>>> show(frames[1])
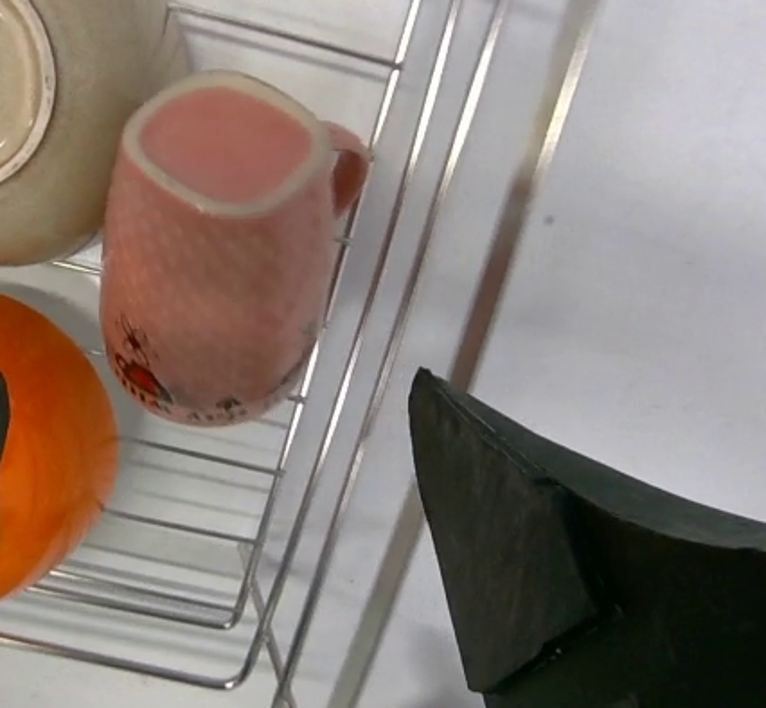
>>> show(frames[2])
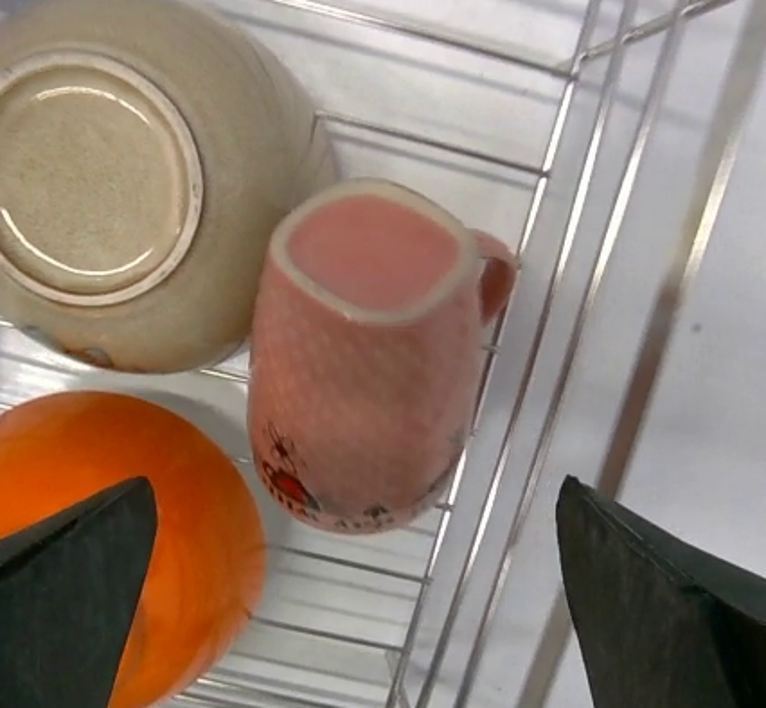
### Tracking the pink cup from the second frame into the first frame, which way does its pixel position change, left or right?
left

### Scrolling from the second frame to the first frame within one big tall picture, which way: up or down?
down

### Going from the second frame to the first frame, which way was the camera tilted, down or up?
down

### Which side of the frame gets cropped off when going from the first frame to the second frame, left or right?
right

